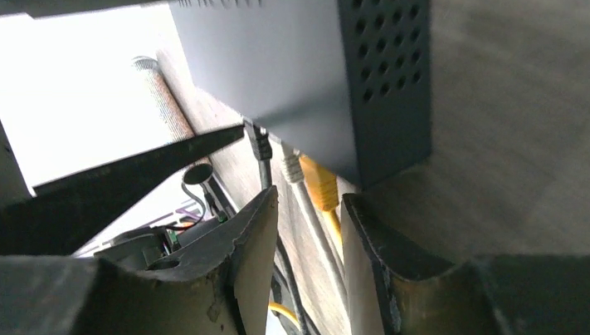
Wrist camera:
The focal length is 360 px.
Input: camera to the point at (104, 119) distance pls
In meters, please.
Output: 0.591 meters
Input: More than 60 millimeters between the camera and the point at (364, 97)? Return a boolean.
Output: true
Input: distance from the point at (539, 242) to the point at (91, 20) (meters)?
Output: 0.574 meters
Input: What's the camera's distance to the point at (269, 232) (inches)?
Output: 5.0 inches
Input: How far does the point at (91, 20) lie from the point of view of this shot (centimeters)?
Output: 49.4 centimeters
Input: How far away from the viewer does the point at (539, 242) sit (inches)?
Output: 3.1 inches
